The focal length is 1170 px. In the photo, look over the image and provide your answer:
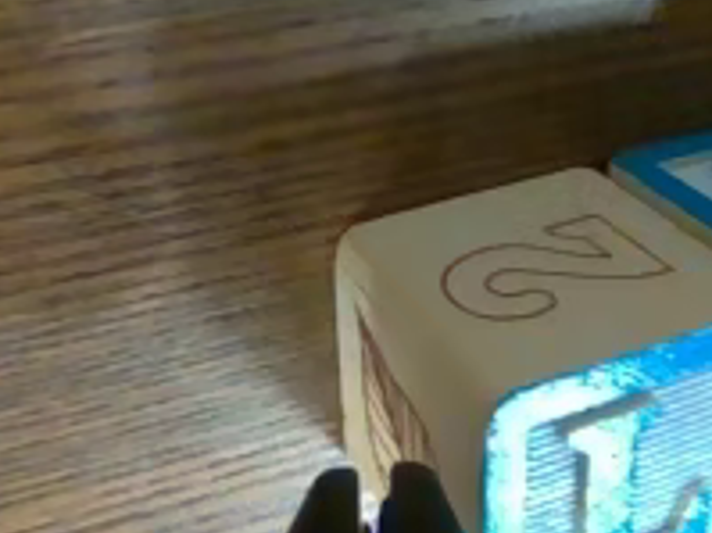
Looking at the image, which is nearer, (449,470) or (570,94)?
(449,470)

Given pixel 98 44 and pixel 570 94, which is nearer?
pixel 98 44

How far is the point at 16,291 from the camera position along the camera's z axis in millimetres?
106

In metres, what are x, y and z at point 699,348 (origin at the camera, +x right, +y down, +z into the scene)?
(0.029, 0.007, 0.099)

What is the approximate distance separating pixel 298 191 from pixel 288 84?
1.1cm

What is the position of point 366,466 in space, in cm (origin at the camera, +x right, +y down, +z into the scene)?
(0.1, 2.0, 12.3)

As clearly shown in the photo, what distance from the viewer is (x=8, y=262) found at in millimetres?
104

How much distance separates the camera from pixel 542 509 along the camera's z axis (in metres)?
0.099

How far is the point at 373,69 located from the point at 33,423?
46mm

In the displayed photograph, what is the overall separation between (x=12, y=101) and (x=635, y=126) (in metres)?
0.066

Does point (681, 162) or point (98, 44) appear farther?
point (681, 162)

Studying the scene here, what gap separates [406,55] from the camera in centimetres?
11.0

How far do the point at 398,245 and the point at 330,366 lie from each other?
18 millimetres

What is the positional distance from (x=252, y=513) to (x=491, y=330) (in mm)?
42

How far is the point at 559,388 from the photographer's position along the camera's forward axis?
0.308 ft

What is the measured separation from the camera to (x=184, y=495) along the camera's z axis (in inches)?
4.87

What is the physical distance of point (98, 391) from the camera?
0.373ft

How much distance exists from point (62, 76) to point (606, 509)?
0.059 m

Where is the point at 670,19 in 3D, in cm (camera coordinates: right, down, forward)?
(3.4, -2.6, 12.1)

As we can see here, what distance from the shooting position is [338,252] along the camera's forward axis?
11.7 centimetres

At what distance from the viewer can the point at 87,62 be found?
0.098m
